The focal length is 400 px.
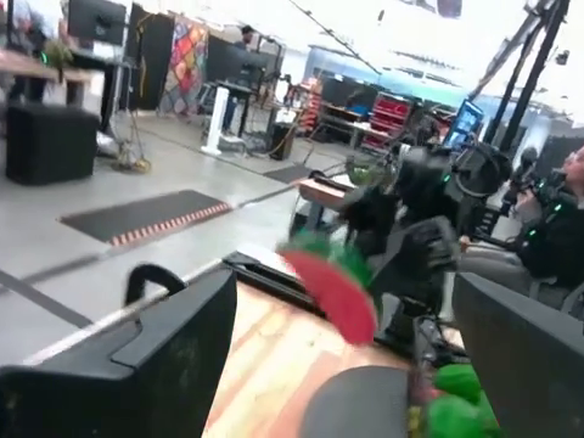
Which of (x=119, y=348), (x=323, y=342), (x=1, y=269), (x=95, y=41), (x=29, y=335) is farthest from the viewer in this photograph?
(x=95, y=41)

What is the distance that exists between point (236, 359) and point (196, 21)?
18.970ft

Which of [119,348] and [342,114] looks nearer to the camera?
[119,348]

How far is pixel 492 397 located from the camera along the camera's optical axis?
85 millimetres

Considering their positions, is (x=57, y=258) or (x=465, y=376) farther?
(x=57, y=258)

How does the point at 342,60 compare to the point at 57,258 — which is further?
the point at 342,60

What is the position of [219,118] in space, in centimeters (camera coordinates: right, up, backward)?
(-101.5, 142.3, -567.0)

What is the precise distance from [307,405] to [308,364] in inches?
3.46

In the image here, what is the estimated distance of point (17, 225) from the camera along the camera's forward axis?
2551mm

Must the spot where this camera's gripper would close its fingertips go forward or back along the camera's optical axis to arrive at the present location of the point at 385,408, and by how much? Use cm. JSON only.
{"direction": "forward", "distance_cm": 43.8}

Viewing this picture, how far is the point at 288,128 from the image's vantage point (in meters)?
5.740

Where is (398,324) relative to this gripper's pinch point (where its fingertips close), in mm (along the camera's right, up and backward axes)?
(174, -169, -586)

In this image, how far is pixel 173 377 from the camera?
0.228 feet

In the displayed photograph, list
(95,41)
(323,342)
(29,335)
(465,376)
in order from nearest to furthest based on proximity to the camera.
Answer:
(465,376)
(323,342)
(29,335)
(95,41)

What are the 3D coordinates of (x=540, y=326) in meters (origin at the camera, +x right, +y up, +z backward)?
(0.046, -0.020, -0.070)

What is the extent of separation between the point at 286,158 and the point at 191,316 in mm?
5970

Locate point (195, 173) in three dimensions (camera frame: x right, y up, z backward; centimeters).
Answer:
(-111.1, 52.9, -465.2)

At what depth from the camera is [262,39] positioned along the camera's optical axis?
5.413m

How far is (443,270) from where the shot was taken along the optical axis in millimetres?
439

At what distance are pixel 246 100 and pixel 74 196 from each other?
306.3 centimetres

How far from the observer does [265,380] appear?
0.553m

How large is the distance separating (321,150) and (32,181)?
3.624 metres

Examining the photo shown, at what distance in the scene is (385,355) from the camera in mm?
674

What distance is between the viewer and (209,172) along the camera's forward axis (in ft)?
15.980

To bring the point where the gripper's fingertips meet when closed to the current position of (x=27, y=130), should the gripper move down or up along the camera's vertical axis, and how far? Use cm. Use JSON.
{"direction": "up", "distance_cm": 66.0}

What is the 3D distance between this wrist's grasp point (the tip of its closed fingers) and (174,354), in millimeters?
54

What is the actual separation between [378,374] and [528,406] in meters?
0.592
